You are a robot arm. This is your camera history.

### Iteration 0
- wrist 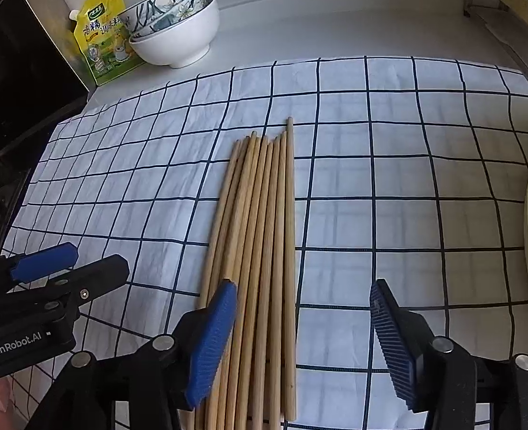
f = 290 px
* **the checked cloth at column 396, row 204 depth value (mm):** 187
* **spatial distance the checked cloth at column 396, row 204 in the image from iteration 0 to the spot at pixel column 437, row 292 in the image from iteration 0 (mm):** 67
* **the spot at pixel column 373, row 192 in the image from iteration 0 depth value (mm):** 198

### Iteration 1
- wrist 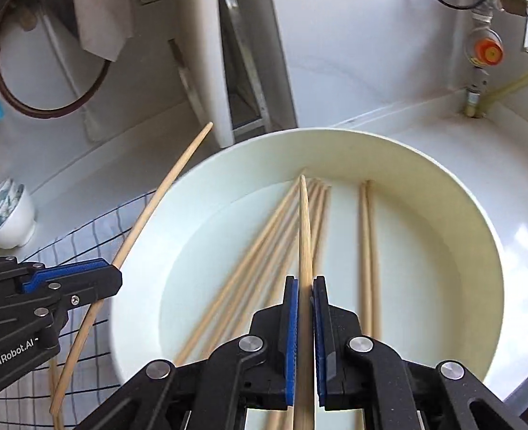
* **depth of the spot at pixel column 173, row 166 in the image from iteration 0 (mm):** 269

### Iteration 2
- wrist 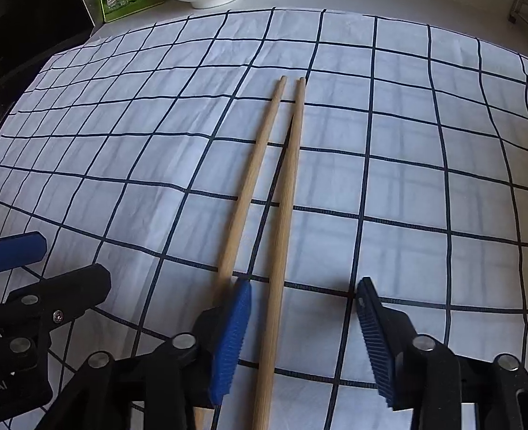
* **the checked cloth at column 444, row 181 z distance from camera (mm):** 137
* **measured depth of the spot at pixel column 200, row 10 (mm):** 302
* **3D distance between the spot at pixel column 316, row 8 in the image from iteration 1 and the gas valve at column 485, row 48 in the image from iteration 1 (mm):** 206
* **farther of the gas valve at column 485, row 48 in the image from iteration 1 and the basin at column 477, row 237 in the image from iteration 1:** gas valve
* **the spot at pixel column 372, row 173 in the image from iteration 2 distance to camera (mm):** 147
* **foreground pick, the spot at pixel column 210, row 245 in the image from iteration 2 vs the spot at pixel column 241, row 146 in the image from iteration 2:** spot at pixel column 210, row 245 in the image from iteration 2
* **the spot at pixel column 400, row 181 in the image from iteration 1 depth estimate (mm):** 245
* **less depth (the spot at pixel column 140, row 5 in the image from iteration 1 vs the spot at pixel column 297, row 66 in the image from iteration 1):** spot at pixel column 297, row 66 in the image from iteration 1
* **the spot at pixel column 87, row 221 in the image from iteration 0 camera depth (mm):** 275
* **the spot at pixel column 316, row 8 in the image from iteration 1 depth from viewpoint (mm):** 228
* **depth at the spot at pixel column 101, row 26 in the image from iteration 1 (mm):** 290
